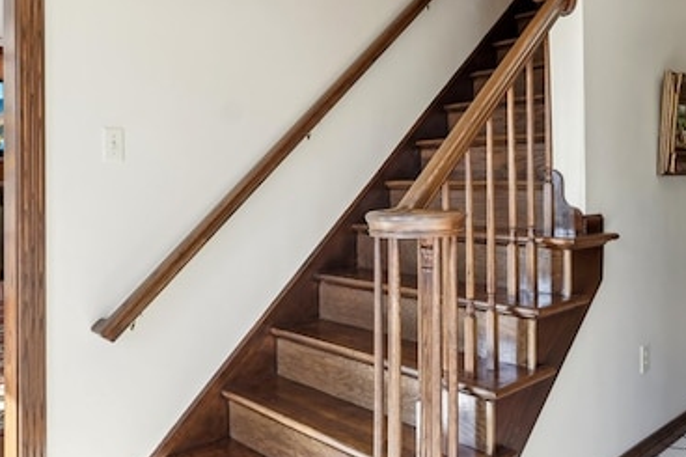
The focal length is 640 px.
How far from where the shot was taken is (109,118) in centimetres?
200

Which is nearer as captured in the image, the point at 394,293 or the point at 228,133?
the point at 394,293

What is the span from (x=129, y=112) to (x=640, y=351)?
2114 mm

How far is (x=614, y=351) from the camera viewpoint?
7.81ft

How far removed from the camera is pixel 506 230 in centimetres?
240

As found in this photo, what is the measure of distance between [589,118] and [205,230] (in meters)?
1.39

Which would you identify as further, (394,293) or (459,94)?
(459,94)

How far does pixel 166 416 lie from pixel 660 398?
200cm

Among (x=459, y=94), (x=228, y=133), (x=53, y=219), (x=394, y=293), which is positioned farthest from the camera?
(x=459, y=94)

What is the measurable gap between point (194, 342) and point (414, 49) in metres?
1.68

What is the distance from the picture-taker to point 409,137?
3.01 metres

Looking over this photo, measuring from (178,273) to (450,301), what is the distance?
3.45 feet

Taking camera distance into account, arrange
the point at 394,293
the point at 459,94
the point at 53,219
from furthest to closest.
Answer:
the point at 459,94 → the point at 53,219 → the point at 394,293

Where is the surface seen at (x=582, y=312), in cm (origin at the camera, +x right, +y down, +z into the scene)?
(80, 28, 214)

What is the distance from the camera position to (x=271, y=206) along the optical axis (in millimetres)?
2467

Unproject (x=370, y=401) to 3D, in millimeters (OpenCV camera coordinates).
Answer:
(92, 576, 2193)

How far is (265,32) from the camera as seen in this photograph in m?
2.39

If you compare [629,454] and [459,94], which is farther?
[459,94]

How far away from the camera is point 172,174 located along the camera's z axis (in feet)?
7.12

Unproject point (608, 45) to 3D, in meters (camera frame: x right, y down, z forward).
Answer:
(0.98, -0.68, 2.30)

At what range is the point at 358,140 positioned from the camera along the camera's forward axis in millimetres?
2780

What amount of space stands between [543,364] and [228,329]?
3.64 feet

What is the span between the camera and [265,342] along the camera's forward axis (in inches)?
98.0
